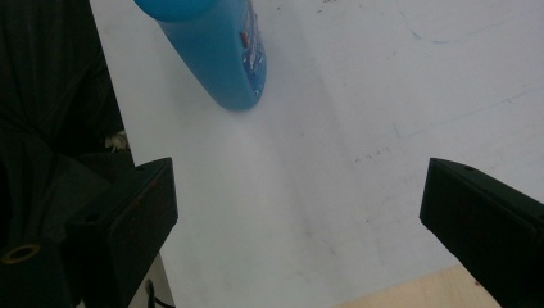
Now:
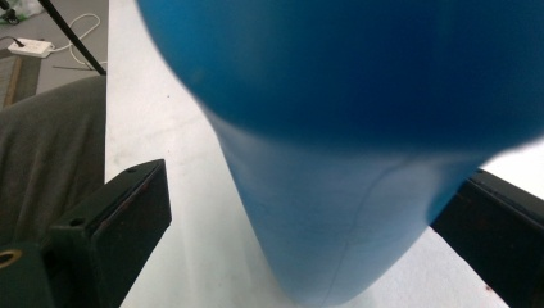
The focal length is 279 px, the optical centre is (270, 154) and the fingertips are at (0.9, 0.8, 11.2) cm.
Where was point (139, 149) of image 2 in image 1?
[121, 23]
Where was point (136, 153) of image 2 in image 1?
[120, 26]
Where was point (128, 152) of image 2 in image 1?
[114, 24]
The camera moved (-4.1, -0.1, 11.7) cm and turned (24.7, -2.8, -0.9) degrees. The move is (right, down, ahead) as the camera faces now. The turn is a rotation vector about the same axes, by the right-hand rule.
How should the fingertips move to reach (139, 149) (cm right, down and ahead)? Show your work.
Same point in image 1: (121, 23)
Lens distortion: small, but the shift is too small to rely on once the turn is undone
Depth: about 21.4 cm
Right of the camera = (x - centre x) * depth / focal length = (139 - 270) * 21.4 / 279 = -10.0 cm
Down from the camera = (y - centre y) * depth / focal length = (149 - 154) * 21.4 / 279 = -0.4 cm
Offset = (right, down, depth) - fingertips = (-10.0, -0.4, 21.4) - (0.9, 0.8, 11.2) = (-10.9, -1.2, 10.2) cm
Between the fingers? no
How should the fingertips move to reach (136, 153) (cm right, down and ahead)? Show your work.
Same point in image 1: (120, 26)
Lens distortion: small, but the shift is too small to rely on once the turn is undone
Depth: about 21.2 cm
Right of the camera = (x - centre x) * depth / focal length = (136 - 270) * 21.2 / 279 = -10.2 cm
Down from the camera = (y - centre y) * depth / focal length = (153 - 154) * 21.2 / 279 = -0.1 cm
Offset = (right, down, depth) - fingertips = (-10.2, -0.1, 21.2) - (0.9, 0.8, 11.2) = (-11.1, -0.9, 10.0) cm
Between the fingers? no
